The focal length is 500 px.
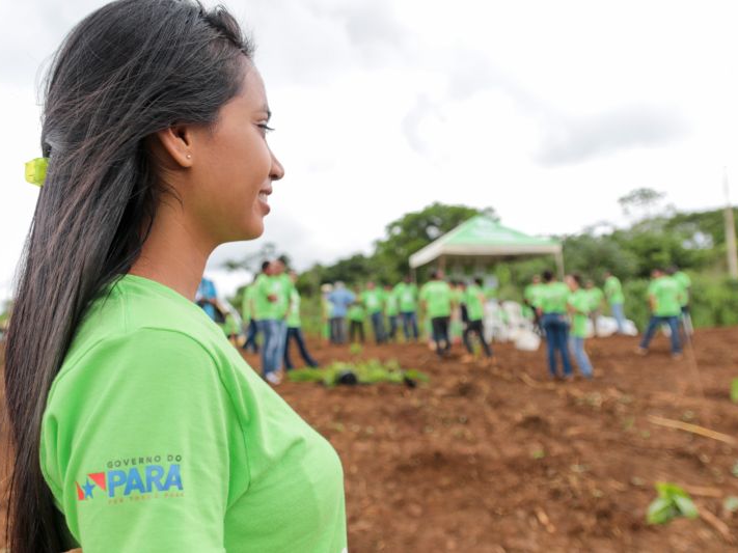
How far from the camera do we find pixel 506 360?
30.8 feet

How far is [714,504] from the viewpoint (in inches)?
117

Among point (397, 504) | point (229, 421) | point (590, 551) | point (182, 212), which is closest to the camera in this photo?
point (229, 421)

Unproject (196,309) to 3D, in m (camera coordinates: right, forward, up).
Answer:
(-0.26, 0.76, -0.05)

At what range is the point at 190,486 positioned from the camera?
0.54 meters

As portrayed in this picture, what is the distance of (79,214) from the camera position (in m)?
0.71

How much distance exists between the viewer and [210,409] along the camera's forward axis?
573 millimetres

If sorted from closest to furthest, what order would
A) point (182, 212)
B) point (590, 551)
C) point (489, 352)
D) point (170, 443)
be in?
point (170, 443) < point (182, 212) < point (590, 551) < point (489, 352)

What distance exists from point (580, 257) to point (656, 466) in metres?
19.1

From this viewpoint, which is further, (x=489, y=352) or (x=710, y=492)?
(x=489, y=352)

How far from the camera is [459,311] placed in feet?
36.5

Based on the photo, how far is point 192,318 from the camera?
676 mm

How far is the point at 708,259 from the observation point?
2477 cm

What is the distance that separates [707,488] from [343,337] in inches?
434

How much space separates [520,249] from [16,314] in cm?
1161

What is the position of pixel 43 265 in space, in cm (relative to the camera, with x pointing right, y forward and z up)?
(-47, 73, 2)

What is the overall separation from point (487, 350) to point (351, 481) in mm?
5961

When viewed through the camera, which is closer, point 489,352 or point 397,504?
point 397,504

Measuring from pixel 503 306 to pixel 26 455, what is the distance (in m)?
13.3

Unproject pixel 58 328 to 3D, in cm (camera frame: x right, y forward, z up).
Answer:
(-40, 66, -7)

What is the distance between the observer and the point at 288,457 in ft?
2.30

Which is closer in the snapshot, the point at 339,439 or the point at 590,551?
the point at 590,551

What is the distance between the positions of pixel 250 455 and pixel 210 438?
0.31 feet
